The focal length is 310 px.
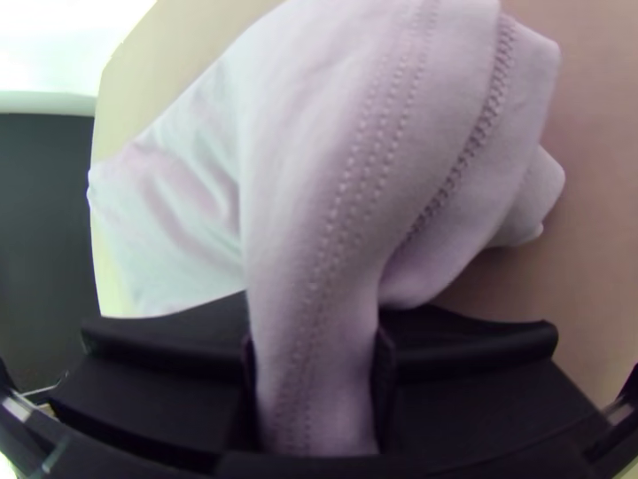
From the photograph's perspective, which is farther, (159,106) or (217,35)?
(159,106)

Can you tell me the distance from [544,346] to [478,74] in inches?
2.05

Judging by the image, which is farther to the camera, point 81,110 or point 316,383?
point 81,110

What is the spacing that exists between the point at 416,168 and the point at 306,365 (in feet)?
0.14

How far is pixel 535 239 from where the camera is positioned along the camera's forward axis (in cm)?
7.4

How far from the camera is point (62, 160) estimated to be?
1.13 m

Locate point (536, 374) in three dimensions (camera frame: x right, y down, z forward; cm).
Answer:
(3.6, 2.4, 3.8)

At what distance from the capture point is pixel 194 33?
18.1 centimetres

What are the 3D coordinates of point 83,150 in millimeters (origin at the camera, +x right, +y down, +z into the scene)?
(-1268, -432, 1222)

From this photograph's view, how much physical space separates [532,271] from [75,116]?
1821 mm

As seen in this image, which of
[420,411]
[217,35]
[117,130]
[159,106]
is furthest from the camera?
[117,130]

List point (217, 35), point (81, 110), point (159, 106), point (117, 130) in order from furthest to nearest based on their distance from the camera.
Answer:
point (81, 110) → point (117, 130) → point (159, 106) → point (217, 35)

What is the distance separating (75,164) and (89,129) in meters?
0.21

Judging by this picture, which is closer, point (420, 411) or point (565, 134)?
point (420, 411)

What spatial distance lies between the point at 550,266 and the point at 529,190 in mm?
28

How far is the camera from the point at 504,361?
0.132 ft

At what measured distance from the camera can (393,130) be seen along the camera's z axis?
0.05 m

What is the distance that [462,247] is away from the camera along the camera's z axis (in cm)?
6.3

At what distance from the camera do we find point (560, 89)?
0.06 m

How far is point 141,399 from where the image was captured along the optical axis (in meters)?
0.03

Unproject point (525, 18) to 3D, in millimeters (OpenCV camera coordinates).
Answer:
(67, -67, 60)

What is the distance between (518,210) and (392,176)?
39mm

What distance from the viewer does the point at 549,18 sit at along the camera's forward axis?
0.06 meters
